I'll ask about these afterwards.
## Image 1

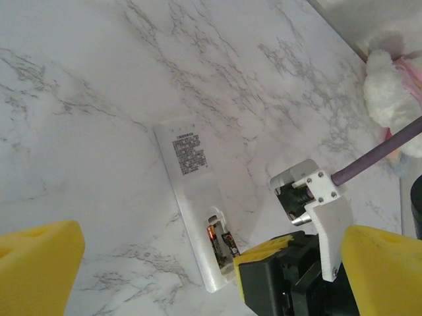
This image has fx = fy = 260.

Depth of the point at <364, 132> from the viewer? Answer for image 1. About 57 centimetres
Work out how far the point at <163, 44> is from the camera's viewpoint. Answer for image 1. About 28 centimetres
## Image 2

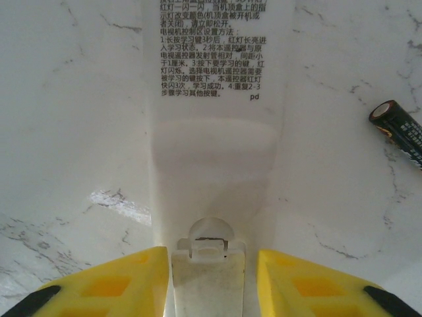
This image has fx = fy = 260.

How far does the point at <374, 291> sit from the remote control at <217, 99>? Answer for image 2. About 7 centimetres
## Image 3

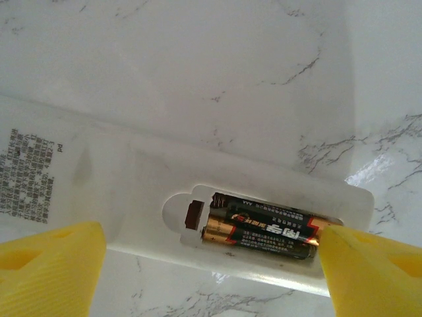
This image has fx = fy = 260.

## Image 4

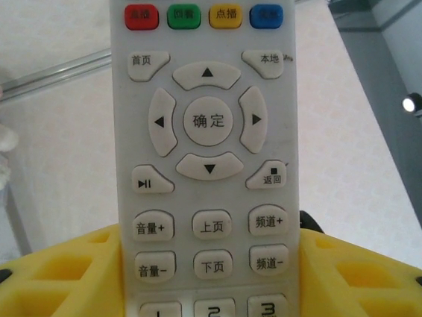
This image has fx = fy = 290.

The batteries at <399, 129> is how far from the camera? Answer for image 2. About 9 centimetres
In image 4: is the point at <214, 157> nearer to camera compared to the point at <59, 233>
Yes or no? Yes
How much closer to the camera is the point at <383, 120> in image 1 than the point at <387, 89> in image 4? 201 centimetres
